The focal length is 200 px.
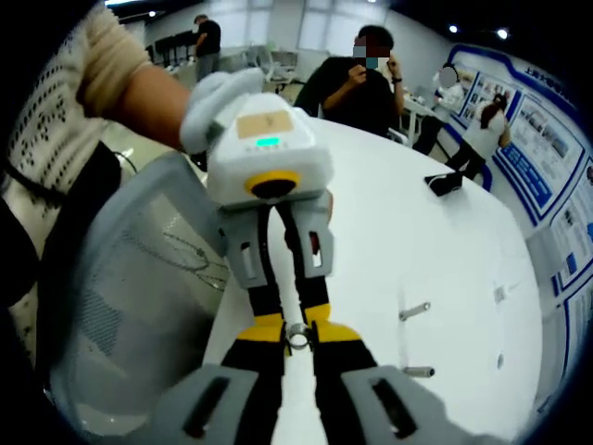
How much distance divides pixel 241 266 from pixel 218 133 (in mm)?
89

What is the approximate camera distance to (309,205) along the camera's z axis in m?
0.140

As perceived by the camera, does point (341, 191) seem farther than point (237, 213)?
Yes

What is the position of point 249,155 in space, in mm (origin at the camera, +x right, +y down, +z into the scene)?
(-21, -31, 75)

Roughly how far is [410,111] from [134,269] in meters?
2.342

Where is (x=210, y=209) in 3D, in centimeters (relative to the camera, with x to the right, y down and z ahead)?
(-10.9, -2.5, 22.1)

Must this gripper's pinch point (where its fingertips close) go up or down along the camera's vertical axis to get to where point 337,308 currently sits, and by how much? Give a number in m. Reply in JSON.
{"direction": "down", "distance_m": 0.042}

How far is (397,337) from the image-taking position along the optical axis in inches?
8.62

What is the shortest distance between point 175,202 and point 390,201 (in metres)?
0.385

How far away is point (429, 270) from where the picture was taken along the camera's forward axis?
0.292 metres

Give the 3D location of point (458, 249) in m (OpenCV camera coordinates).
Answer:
(0.359, 0.047, 0.333)

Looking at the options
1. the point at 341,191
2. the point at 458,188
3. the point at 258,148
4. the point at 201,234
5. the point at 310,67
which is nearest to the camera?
the point at 258,148

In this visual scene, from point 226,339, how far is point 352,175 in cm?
38.7

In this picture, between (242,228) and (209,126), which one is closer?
(209,126)

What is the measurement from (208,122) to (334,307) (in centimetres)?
24.1

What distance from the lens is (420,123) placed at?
1711mm

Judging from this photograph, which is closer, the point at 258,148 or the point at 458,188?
the point at 258,148

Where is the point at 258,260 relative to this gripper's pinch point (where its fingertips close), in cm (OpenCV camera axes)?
(-3.3, -4.0, 0.8)

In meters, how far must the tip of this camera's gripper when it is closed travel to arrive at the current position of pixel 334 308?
0.127

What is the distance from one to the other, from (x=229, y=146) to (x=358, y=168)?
40.7 centimetres

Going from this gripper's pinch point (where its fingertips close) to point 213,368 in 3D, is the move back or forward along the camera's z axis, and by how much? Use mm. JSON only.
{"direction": "back", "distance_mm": 75}

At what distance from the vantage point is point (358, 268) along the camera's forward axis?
0.277 meters

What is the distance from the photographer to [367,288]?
260 mm

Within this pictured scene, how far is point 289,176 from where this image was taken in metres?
0.086

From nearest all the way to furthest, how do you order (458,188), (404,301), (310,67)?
1. (404,301)
2. (458,188)
3. (310,67)

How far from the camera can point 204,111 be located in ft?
0.236

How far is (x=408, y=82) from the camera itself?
2.761 m
